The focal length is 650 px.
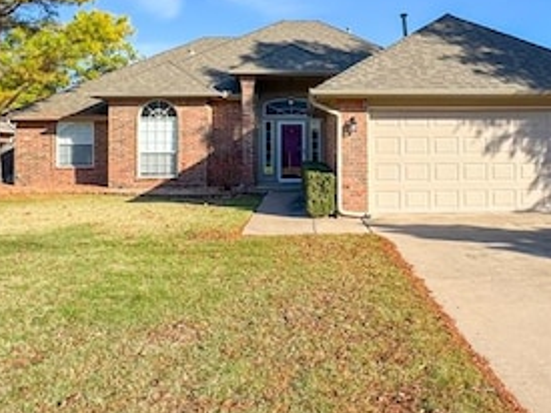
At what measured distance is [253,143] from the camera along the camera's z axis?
64.3 feet

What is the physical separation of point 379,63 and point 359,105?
1.19 metres

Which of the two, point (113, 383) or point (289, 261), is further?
point (289, 261)

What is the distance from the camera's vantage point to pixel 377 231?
1124 centimetres

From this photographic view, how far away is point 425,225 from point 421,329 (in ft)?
21.2

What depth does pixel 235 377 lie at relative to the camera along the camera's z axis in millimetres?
4706

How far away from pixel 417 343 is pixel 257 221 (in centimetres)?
749

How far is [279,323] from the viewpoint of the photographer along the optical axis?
19.4 ft

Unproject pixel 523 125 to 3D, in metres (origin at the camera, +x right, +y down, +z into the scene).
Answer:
(5.24, -1.70, 13.09)

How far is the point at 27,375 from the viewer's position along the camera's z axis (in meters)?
4.93

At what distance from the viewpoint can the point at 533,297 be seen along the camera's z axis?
662 centimetres

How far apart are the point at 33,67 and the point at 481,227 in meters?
15.6

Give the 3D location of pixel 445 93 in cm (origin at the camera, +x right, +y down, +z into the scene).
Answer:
(339, -225, 1242)

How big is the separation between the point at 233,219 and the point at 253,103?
705cm

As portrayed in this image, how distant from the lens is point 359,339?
5.42 m

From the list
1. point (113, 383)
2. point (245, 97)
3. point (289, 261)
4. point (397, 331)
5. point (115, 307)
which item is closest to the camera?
point (113, 383)

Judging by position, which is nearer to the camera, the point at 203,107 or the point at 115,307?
the point at 115,307

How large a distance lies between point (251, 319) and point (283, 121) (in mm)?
14328

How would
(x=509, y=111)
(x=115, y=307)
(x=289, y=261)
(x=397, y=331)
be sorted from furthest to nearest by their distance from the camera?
(x=509, y=111) → (x=289, y=261) → (x=115, y=307) → (x=397, y=331)

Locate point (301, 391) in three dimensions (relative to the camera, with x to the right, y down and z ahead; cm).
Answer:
(19, 116, 442)

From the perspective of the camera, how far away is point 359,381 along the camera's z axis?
4.56 meters

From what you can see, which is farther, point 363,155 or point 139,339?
point 363,155

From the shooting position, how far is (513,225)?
11.4 m
